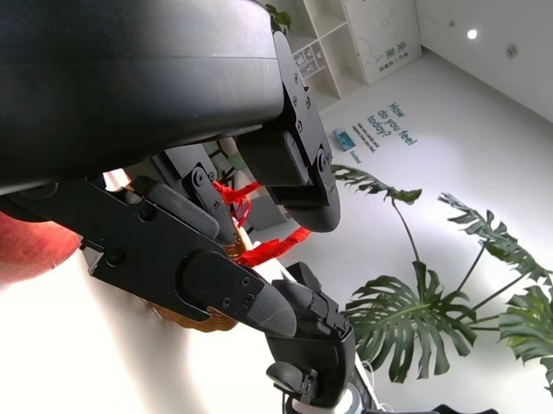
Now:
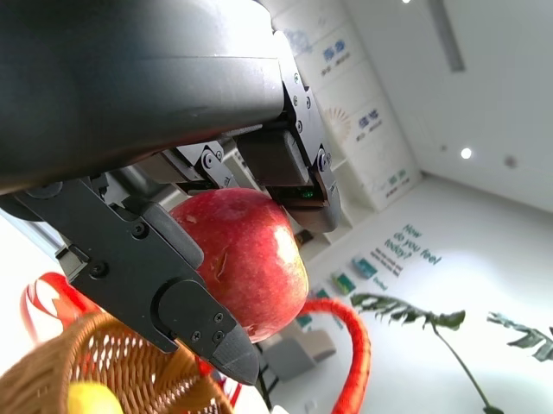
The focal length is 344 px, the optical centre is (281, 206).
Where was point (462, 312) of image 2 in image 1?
[419, 190]
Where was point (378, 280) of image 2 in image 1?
[354, 154]
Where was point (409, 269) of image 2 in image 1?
[385, 147]
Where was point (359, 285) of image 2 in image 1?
[336, 156]
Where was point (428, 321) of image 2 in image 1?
[388, 194]
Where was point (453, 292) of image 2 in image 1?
[418, 173]
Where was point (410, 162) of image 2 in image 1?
[413, 35]
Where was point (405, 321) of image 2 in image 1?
[369, 192]
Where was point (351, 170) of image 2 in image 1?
[349, 34]
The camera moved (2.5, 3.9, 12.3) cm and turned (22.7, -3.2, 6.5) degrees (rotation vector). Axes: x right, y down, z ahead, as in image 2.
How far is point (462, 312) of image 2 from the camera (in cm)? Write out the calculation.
Same point in image 1: (419, 190)
Lens distortion: small
Without the rotation = (419, 190) rotated by (-22.7, 3.2, -6.5) degrees = (455, 314)
Parallax in x = 455 − 462 = -7 px, too small to triangulate
Depth ≈ 187.2 cm
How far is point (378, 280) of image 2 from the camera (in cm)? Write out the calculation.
Same point in image 1: (354, 154)
Lens distortion: small
Without the rotation = (354, 154) rotated by (-22.7, 3.2, -6.5) degrees = (377, 283)
Parallax in y = 283 − 280 = 3 px, too small to triangulate
Depth ≈ 333.2 cm
